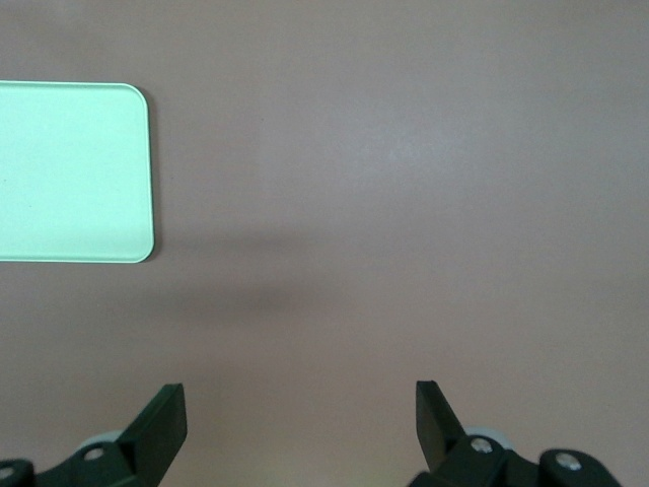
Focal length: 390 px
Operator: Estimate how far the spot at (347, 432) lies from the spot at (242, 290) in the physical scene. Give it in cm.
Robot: approximately 30 cm
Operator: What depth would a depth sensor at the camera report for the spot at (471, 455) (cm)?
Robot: approximately 10 cm
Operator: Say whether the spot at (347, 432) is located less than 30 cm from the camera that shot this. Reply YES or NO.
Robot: NO
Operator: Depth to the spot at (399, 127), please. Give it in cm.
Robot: approximately 58 cm
